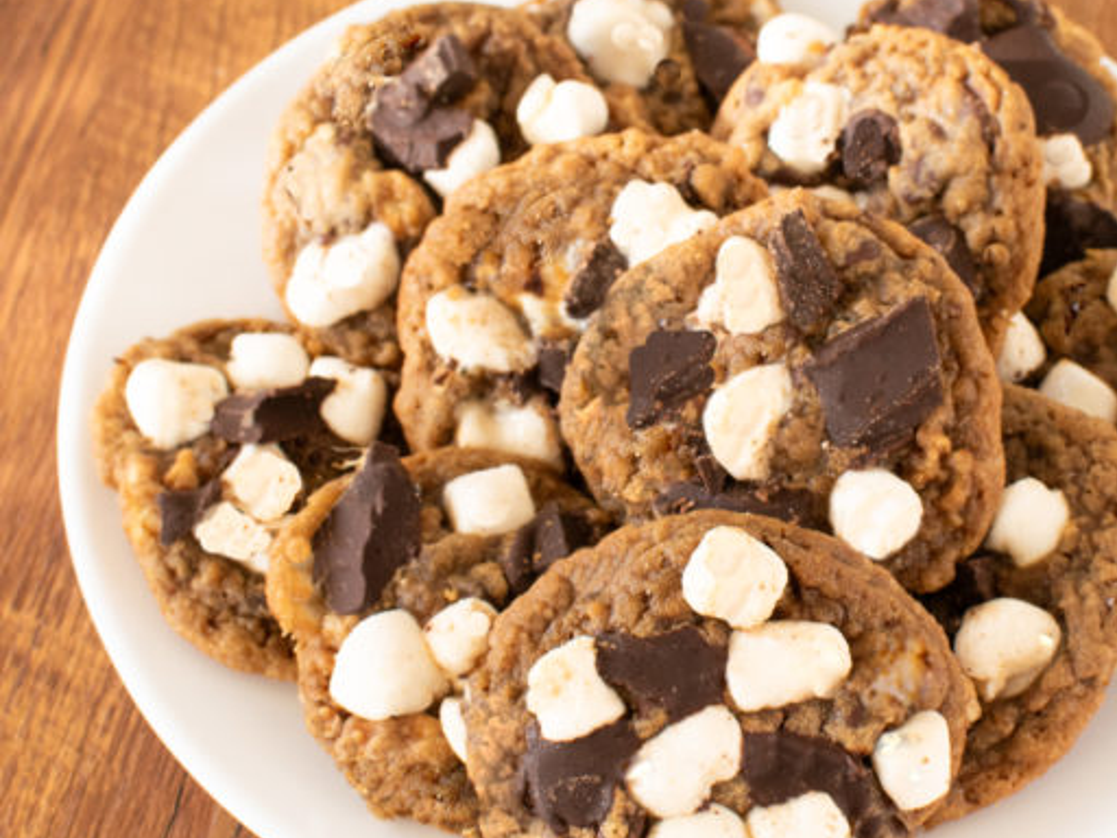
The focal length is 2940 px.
Q1. The chocolate chunk located at (367,533), length end to end? Reply in plain English.
A1. Best guess, 29 mm.

Q2. Grasp planning: width of the chocolate chunk located at (367,533)? Reply in plain English.
A2. About 17 mm across.

